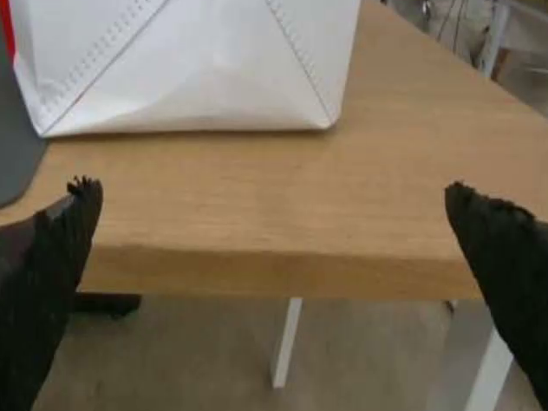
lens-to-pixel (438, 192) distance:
27.5 cm
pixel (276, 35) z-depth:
25.9 cm
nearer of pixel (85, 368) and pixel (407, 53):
Pixel (407, 53)
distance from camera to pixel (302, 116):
28.8 cm
